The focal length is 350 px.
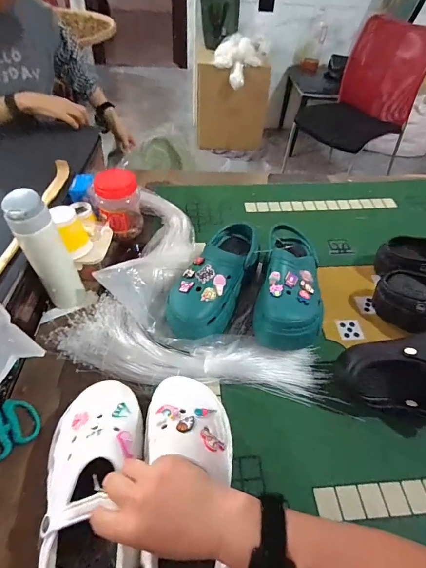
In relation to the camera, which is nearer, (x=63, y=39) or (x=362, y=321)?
(x=362, y=321)

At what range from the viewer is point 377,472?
50.0cm

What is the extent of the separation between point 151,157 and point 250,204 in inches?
20.84

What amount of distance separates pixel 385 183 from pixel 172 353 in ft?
2.54

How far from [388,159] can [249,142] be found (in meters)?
0.85

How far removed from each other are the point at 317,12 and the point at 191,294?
240.2 cm

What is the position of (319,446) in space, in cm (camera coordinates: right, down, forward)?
(15.7, 23.9, 52.2)

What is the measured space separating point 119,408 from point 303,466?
27.0cm

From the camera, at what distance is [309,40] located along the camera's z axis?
7.527ft

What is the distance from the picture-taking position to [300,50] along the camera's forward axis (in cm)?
234.5

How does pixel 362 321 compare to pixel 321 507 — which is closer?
pixel 321 507

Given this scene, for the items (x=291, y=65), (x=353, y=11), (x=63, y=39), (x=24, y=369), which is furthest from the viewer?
(x=291, y=65)

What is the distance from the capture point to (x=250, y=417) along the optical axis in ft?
1.80

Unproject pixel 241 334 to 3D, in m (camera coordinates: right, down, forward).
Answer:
(0.049, 0.089, 0.621)

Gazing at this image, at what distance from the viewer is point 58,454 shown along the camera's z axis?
0.43 m

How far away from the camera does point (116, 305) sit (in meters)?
0.66

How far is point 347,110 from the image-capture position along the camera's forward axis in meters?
2.13

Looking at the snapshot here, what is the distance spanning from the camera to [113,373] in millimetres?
577

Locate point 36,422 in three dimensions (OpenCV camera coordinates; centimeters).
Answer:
(-26.3, 20.7, 52.9)

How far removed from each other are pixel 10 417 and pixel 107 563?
271mm

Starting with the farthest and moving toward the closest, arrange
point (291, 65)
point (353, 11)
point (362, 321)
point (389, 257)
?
point (291, 65) → point (353, 11) → point (389, 257) → point (362, 321)

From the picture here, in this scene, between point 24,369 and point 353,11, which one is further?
point 353,11

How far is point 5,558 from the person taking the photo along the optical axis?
419 mm
